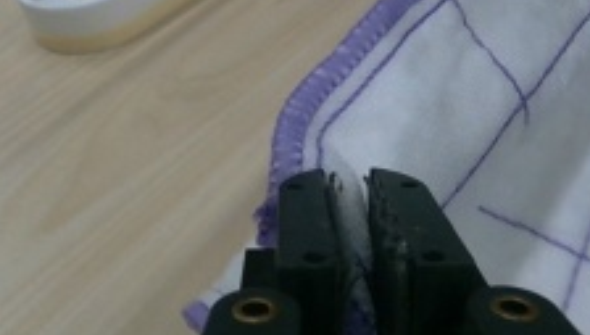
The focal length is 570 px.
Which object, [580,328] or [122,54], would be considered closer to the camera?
[580,328]

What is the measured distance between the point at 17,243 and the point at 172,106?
0.081 m

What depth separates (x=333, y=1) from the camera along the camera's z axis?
11.36 inches

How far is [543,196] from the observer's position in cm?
18.4

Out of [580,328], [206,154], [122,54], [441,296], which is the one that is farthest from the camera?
[122,54]

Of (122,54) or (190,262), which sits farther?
(122,54)

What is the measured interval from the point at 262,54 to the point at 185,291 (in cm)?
12.5

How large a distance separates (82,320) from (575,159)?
0.169 m

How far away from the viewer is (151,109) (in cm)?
24.1

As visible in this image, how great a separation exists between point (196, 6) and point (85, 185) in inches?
4.91

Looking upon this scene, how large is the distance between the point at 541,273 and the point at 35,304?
15.5 cm

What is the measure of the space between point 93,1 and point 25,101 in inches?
2.11

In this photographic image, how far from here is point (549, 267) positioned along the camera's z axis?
16.7 centimetres

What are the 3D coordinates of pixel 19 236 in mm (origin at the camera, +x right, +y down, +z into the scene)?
(-95, 24, 199)

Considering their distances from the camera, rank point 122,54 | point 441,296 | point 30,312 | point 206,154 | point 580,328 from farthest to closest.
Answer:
point 122,54, point 206,154, point 30,312, point 580,328, point 441,296

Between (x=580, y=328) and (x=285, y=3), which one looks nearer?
(x=580, y=328)

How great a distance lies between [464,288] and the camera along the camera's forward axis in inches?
2.90

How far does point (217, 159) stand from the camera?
0.712ft

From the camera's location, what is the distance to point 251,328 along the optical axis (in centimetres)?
6.6

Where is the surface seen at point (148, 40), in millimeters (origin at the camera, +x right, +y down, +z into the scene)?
(-70, -61, 278)

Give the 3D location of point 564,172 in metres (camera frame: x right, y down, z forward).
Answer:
(0.091, 0.002, 0.190)

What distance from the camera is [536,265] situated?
0.552ft

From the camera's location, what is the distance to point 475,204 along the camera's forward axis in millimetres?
181
